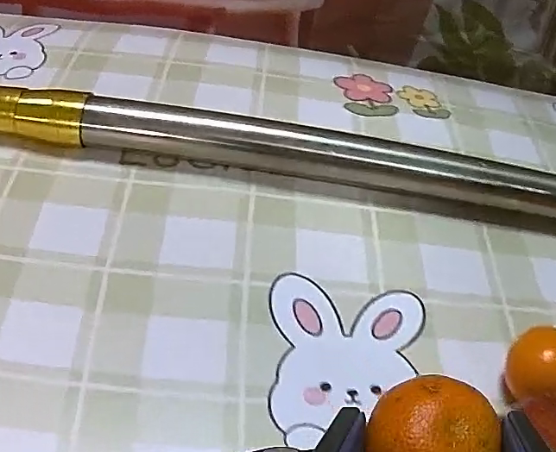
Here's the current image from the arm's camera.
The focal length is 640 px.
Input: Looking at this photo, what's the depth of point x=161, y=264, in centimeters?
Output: Approx. 29.1 cm.
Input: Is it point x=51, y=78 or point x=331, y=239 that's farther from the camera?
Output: Point x=51, y=78.
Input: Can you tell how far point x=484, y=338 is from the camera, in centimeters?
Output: Approx. 28.6 cm.
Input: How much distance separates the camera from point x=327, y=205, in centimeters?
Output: Approx. 33.4 cm.
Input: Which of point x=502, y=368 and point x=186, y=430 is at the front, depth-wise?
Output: Point x=186, y=430.
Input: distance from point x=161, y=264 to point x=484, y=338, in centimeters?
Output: Approx. 15.2 cm.
